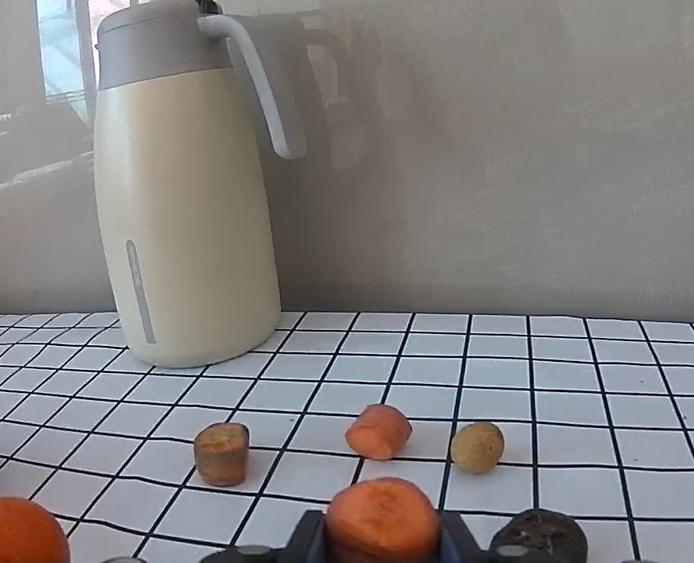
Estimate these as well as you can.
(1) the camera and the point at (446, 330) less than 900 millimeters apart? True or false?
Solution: true
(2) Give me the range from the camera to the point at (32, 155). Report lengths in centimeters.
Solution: 58 centimeters
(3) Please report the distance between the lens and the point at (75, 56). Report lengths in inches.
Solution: 21 inches
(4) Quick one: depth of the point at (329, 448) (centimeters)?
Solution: 33 centimeters
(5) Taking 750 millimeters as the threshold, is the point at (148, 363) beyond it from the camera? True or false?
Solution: false
